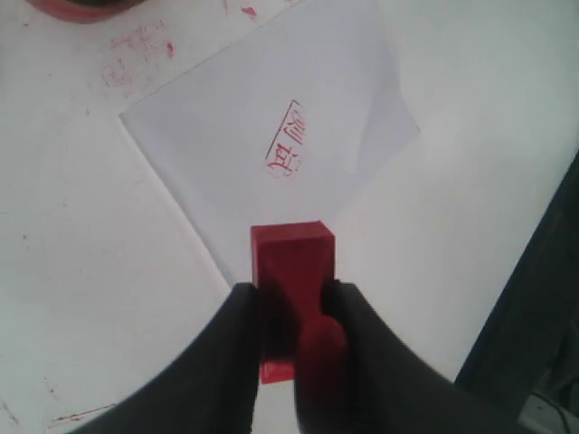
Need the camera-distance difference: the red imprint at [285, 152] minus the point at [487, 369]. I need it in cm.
My estimate is -11.3 cm.

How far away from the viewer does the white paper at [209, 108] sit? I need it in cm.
The white paper at [209, 108] sits about 19.7 cm away.

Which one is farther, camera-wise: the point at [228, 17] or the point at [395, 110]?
That's the point at [395, 110].

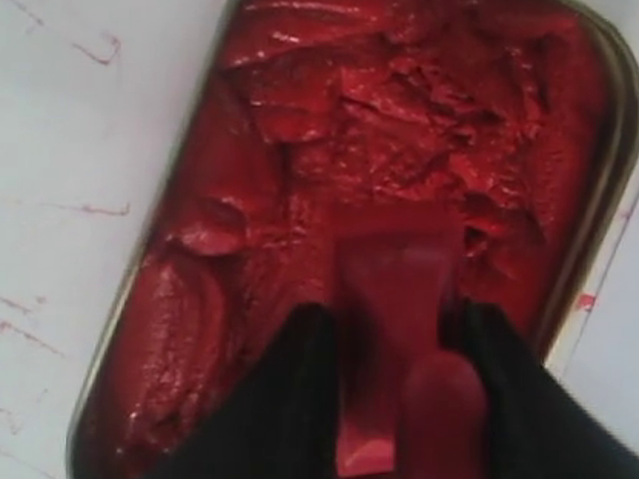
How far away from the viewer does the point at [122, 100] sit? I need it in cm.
The point at [122, 100] sits about 16.2 cm away.

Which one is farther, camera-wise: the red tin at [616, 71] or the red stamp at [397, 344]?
That's the red tin.

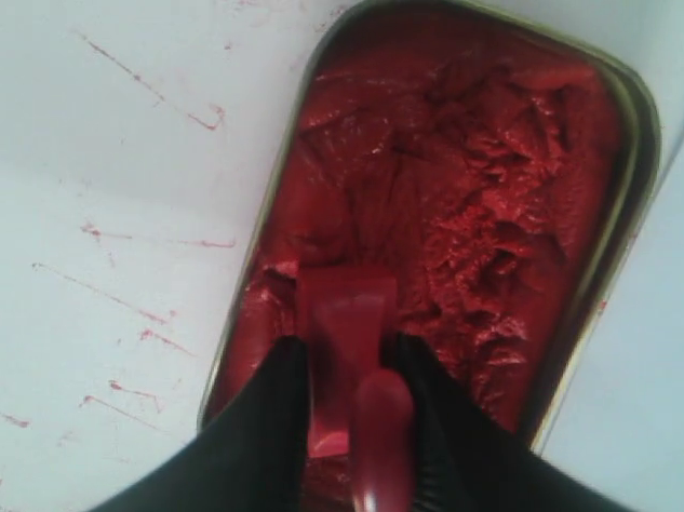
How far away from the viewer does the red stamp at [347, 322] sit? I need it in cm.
The red stamp at [347, 322] sits about 11.0 cm away.

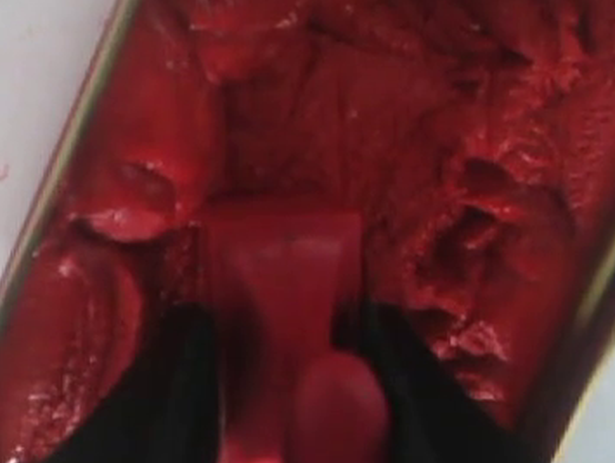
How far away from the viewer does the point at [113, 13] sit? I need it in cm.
The point at [113, 13] sits about 12.1 cm away.

